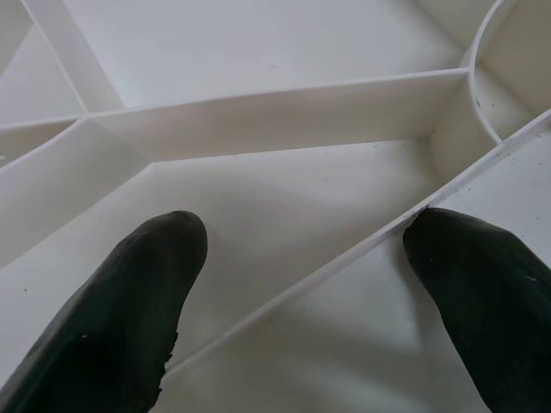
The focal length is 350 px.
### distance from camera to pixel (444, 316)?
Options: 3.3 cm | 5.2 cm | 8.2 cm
8.2 cm

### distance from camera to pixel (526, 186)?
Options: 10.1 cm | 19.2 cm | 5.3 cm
10.1 cm

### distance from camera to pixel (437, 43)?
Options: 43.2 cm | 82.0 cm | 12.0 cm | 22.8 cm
12.0 cm

